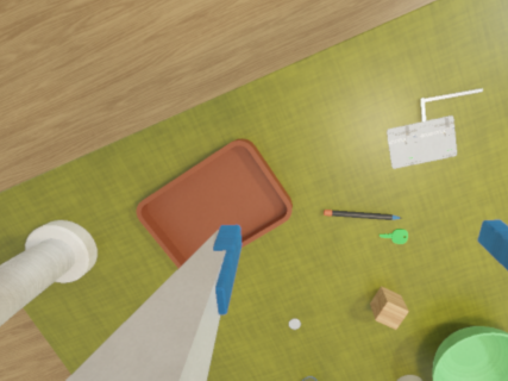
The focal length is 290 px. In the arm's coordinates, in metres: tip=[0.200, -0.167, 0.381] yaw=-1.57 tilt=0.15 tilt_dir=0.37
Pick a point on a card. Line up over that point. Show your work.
Card: pixel (422, 142)
Where the gripper would land: (317, 132)
Gap right in the picture ≈ 0.140 m
Gap up in the picture ≈ -0.013 m
Picture right, in the arm's axes = (cos(yaw), sin(yaw)) = (cos(-1.57), sin(-1.57)) = (0.001, -1.000)
Picture up, in the arm's axes = (-sin(yaw), cos(yaw)) = (1.000, 0.001)
Move = gap right × picture right + gap up × picture up = 0.140 × (0.001, -1.000) + (-0.013) × (1.000, 0.001) = (-0.013, -0.140) m
Target = tip + move = (0.200, -0.167) + (-0.013, -0.140) = (0.187, -0.307) m
Distance to move = √((-0.013)² + (-0.140)²) = 0.141 m
Lined up to begin with (within 0.02 m)? 0.141 ≥ 0.02, so no
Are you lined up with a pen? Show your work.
Pen: pixel (359, 214)
Where the gripper would land: (317, 132)
Gap right in the picture ≈ 0.060 m
Gap up in the picture ≈ -0.112 m
Picture right, in the arm's axes = (cos(yaw), sin(yaw)) = (cos(-1.57), sin(-1.57)) = (0.001, -1.000)
Picture up, in the arm's axes = (-sin(yaw), cos(yaw)) = (1.000, 0.001)
Move = gap right × picture right + gap up × picture up = 0.060 × (0.001, -1.000) + (-0.112) × (1.000, 0.001) = (-0.112, -0.060) m
Target = tip + move = (0.200, -0.167) + (-0.112, -0.060) = (0.088, -0.227) m
Distance to move = √((-0.112)² + (-0.060)²) = 0.127 m
Lined up (within 0.02 m)? 0.127 ≥ 0.02, so no
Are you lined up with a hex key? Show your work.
Hex key: pixel (444, 97)
Where the gripper would land: (317, 132)
Gap right in the picture ≈ 0.159 m
Gap up in the picture ≈ 0.045 m
Picture right, in the arm's axes = (cos(yaw), sin(yaw)) = (cos(-1.57), sin(-1.57)) = (0.001, -1.000)
Picture up, in the arm's axes = (-sin(yaw), cos(yaw)) = (1.000, 0.001)
Move = gap right × picture right + gap up × picture up = 0.159 × (0.001, -1.000) + 0.045 × (1.000, 0.001) = (0.045, -0.159) m
Target = tip + move = (0.200, -0.167) + (0.045, -0.159) = (0.245, -0.326) m
Distance to move = √(0.045² + (-0.159)²) = 0.165 m
Lined up (within 0.02 m)? 0.165 ≥ 0.02, so no
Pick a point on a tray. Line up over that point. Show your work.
Tray: pixel (215, 201)
Where the gripper would land: (317, 132)
Gap right in the picture ≈ -0.139 m
Gap up in the picture ≈ -0.096 m
Picture right, in the arm's axes = (cos(yaw), sin(yaw)) = (cos(-1.57), sin(-1.57)) = (0.001, -1.000)
Picture up, in the arm's axes = (-sin(yaw), cos(yaw)) = (1.000, 0.001)
Move = gap right × picture right + gap up × picture up = -0.139 × (0.001, -1.000) + (-0.096) × (1.000, 0.001) = (-0.096, 0.139) m
Target = tip + move = (0.200, -0.167) + (-0.096, 0.139) = (0.104, -0.028) m
Distance to move = √((-0.096)² + 0.139²) = 0.169 m
Lined up to begin with (within 0.02 m)? 0.169 ≥ 0.02, so no
